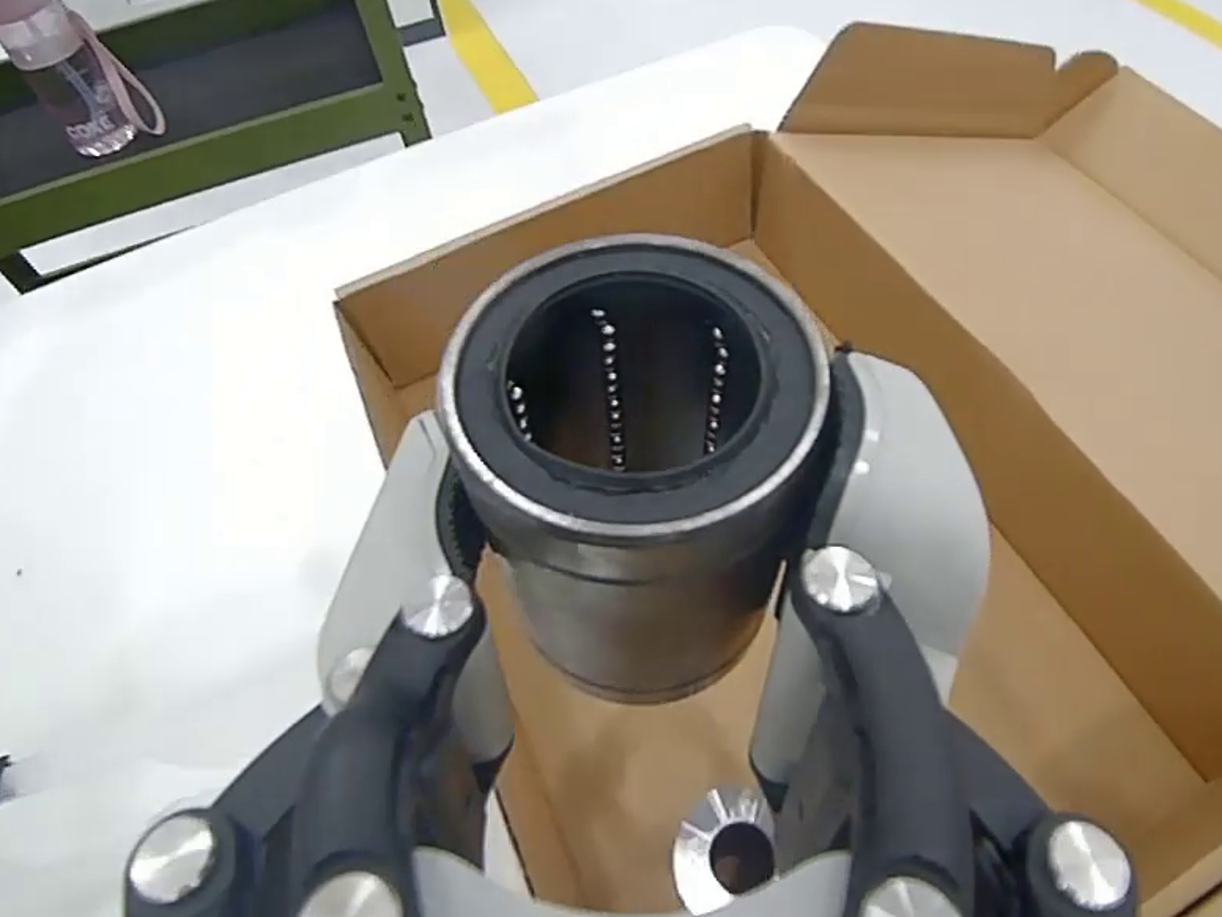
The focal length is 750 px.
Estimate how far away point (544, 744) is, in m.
0.267
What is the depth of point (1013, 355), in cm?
26.3
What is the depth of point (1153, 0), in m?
1.469
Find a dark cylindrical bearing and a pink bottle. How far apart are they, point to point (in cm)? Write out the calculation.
Dark cylindrical bearing: at (632, 402), depth ≈ 12.9 cm
Pink bottle: at (71, 73), depth ≈ 78.5 cm
Gap in the image plane ≈ 73.3 cm
Depth gap = 78.5 - 12.9 = 65.6 cm
Distance = sqrt(gap in the image plane^2 + depth gap^2) = sqrt(73.3^2 + 65.6^2) = 98.4 cm
